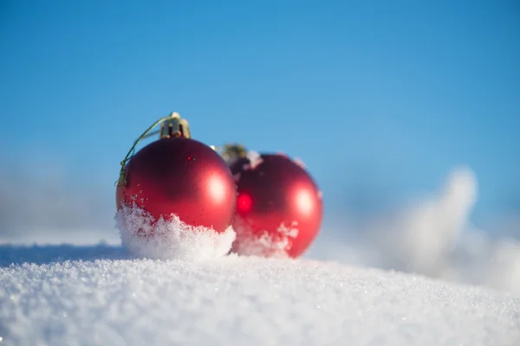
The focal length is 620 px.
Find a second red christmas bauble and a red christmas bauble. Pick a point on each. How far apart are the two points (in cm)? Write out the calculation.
Second red christmas bauble: pixel (275, 206), depth: about 34.1 cm
Red christmas bauble: pixel (181, 183), depth: about 30.0 cm
Difference in the image plane: about 4.8 cm
Depth difference = 34.1 - 30.0 = 4.1 cm
Total distance = sqrt(difference in the image plane^2 + depth difference^2) = sqrt(4.8^2 + 4.1^2) = 6.3 cm
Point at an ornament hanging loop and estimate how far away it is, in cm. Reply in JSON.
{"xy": [165, 132], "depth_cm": 33.7}
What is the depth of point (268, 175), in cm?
34.9
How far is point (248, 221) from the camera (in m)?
0.34
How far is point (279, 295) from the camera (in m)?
0.24
